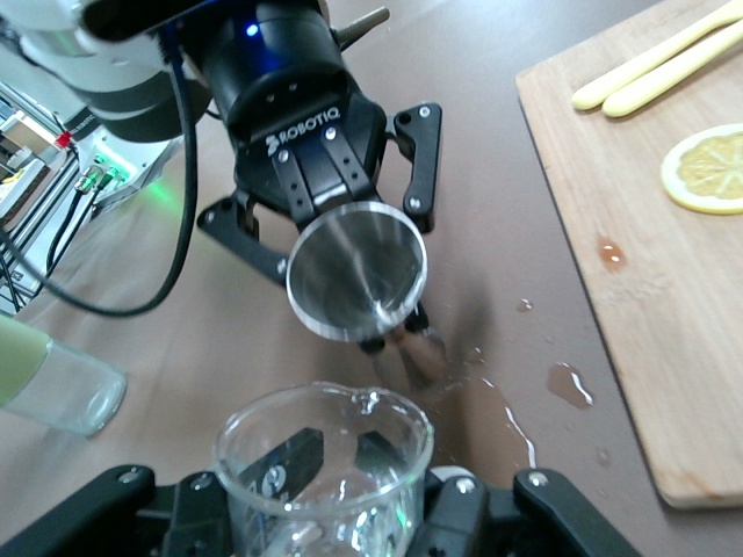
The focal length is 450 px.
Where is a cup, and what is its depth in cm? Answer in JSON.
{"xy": [326, 465], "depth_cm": 14.1}
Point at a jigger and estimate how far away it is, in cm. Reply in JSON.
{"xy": [354, 270], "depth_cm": 18.0}
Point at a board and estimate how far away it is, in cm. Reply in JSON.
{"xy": [662, 349], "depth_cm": 19.7}
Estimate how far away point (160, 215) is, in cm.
70.6
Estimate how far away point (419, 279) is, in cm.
17.0
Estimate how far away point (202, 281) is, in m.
0.503
